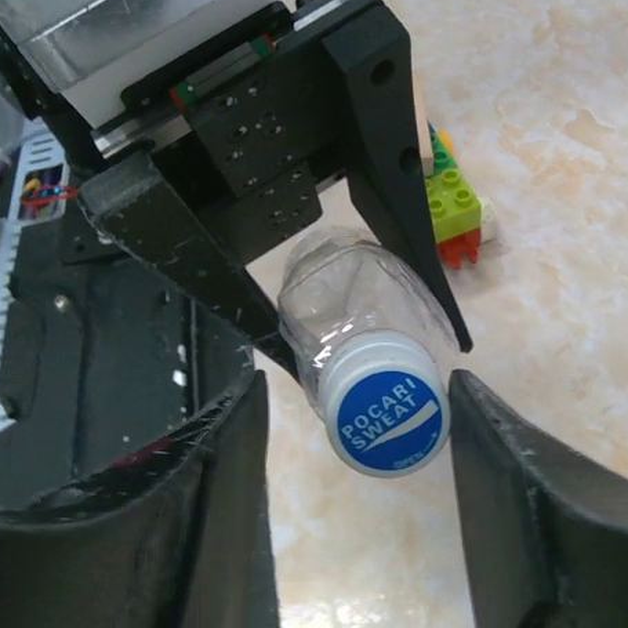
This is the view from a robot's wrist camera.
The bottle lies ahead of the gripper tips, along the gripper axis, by 1.4 centimetres.
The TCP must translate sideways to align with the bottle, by 0.2 centimetres right.
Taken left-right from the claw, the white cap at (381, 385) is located 0.5 centimetres right.
